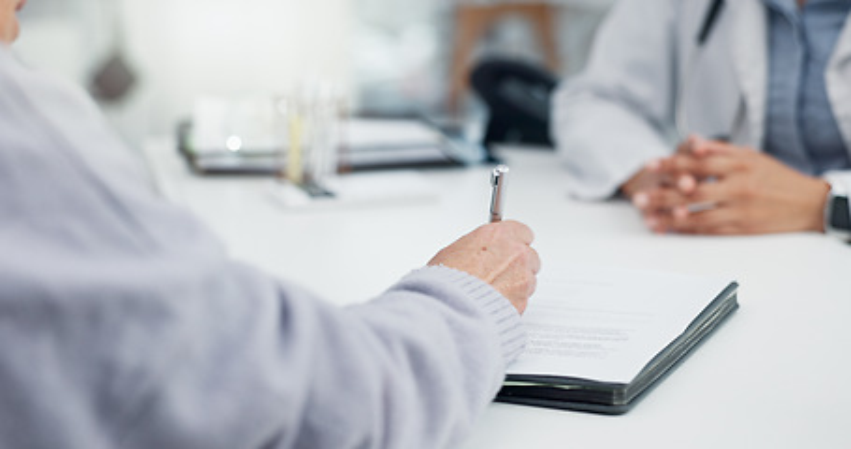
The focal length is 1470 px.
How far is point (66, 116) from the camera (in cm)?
94.0
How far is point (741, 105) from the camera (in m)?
1.818
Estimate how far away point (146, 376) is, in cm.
92.5
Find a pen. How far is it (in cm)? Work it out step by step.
Position in the image: (498, 191)
Edge pixels: (494, 221), (500, 165)
Apparent size = sqrt((500 - 494)^2 + (221 - 165)^2) = 56 px
True size: about 4.8 cm
Distance from the camera = focal length * true size / apparent size = 1470 * 4.8 / 56 = 126.0 cm
